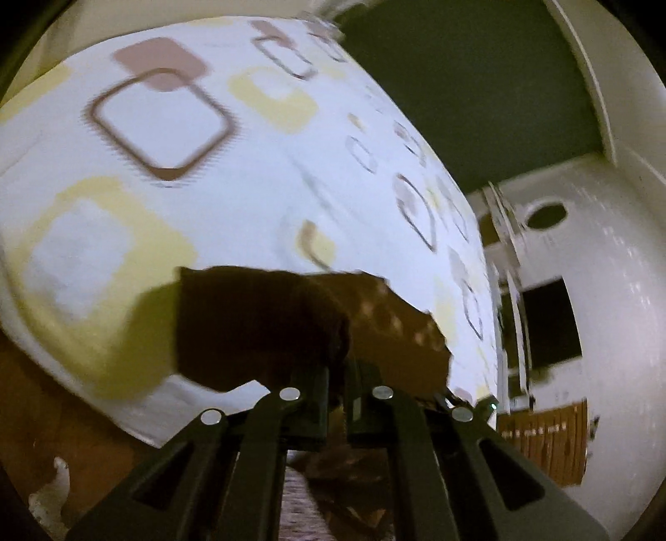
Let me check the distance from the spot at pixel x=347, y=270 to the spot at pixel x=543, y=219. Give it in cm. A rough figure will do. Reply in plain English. Going straight from the spot at pixel x=347, y=270 to the spot at pixel x=543, y=219 covers 309cm.
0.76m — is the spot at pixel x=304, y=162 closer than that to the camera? yes
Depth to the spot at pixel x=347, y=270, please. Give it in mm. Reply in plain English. In this image, the depth of the spot at pixel x=347, y=270 is roughly 440mm.
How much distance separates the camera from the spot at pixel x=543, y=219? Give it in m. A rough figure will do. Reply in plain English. Along the camera's viewing axis, the spot at pixel x=543, y=219 is 2.21m out.
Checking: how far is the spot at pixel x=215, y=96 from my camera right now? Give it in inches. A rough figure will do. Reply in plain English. The spot at pixel x=215, y=96 has a depth from the camera of 13in.
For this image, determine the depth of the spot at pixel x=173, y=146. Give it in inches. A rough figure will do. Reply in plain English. The z-distance from the camera to the spot at pixel x=173, y=146 is 10in.
